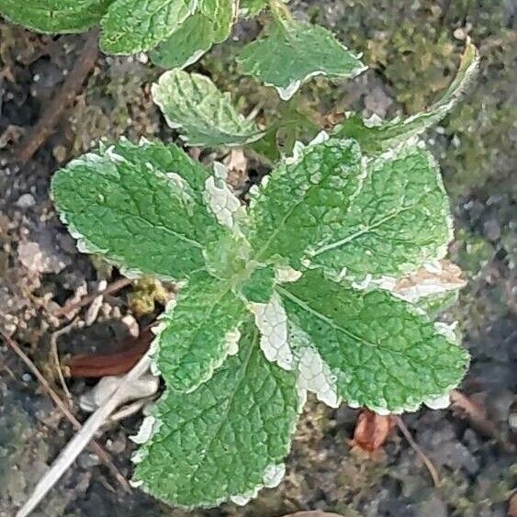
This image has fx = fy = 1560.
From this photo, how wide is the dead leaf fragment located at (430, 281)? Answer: About 6 mm
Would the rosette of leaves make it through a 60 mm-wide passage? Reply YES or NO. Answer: NO
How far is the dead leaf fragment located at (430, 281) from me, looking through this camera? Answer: About 276 mm
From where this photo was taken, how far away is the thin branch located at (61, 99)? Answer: About 291 mm
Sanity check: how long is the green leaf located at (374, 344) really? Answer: About 30 mm
